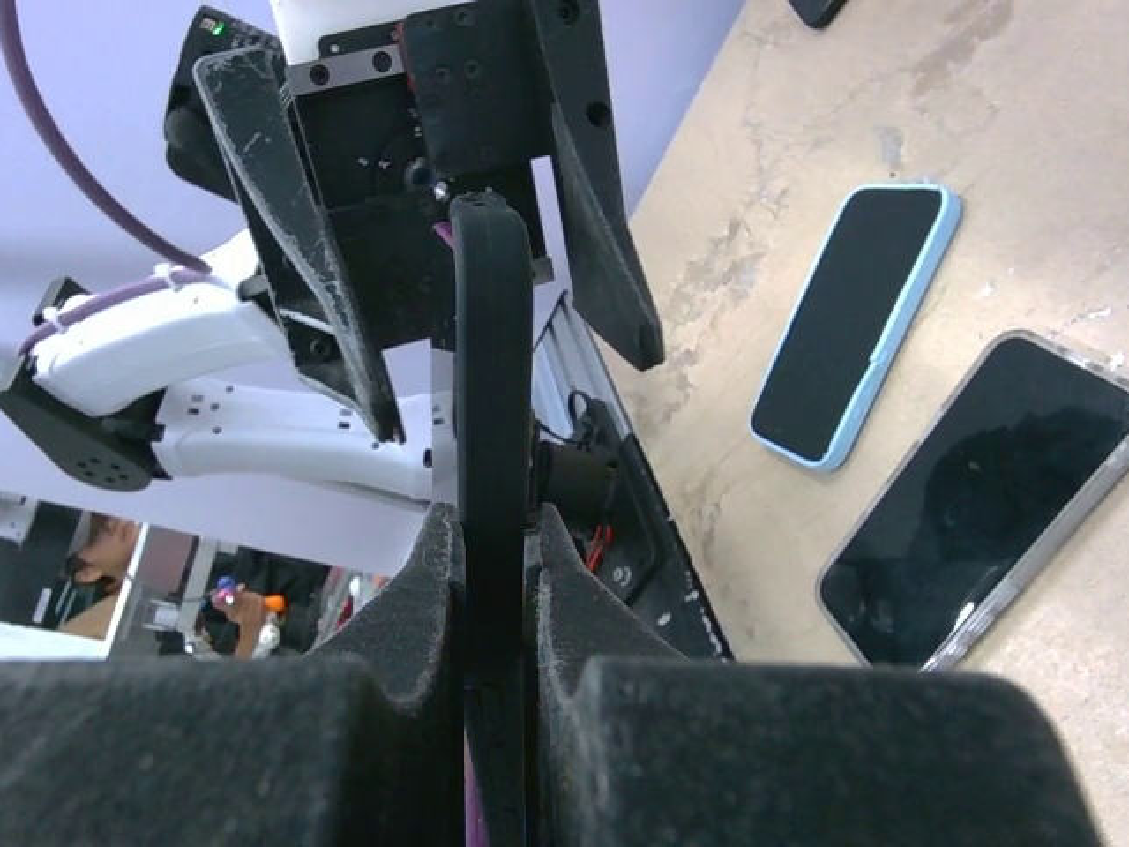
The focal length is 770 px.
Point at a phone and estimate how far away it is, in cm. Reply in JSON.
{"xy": [884, 247], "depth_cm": 38.7}
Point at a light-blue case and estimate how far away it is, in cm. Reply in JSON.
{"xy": [946, 221], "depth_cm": 36.1}
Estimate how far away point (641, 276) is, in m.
0.208
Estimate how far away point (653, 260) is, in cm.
65.7
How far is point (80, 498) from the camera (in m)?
1.097
